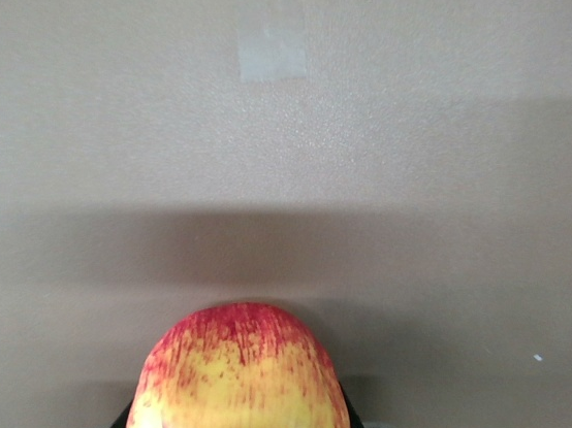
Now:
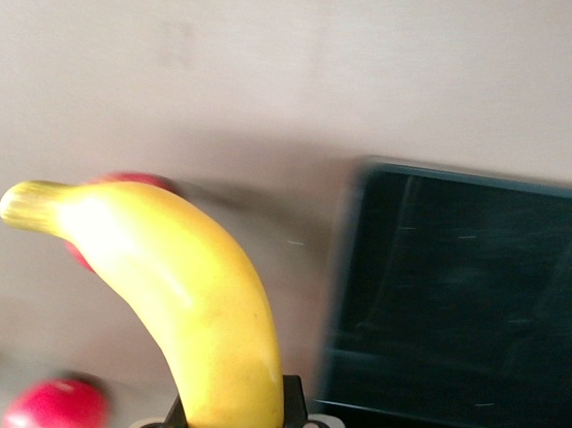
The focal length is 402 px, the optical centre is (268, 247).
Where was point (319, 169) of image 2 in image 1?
[563, 221]
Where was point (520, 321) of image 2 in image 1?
out of view
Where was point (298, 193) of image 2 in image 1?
[528, 272]
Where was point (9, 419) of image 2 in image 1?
out of view
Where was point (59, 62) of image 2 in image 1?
[34, 108]
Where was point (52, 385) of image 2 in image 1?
out of view
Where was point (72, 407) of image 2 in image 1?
out of view
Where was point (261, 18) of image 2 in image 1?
out of view
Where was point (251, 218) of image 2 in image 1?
[443, 336]
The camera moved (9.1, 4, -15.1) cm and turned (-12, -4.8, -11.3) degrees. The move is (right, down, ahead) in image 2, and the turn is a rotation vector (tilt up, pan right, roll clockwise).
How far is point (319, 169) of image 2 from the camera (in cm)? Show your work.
Match in image 1: (563, 221)
Lens distortion: small
With the camera's turn undone = (563, 221) rotated by (12, 4.8, 11.3) degrees = (633, 198)
Disparity in x = 633 - 319 = 314 px
Pixels from centre = 633 - 268 = 365 px
Depth = (focal length × move right - pixels from centre × move ahead) / disparity = (402 × 9.1 - 365 × (-15.1)) / 314 = (3658.2 - (-5511.5)) / 314 = 9169.7 / 314 = 29.2 cm
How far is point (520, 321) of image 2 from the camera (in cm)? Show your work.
Match in image 1: out of view, so can't triangulate
Depth by eye ≈ 31.2 cm
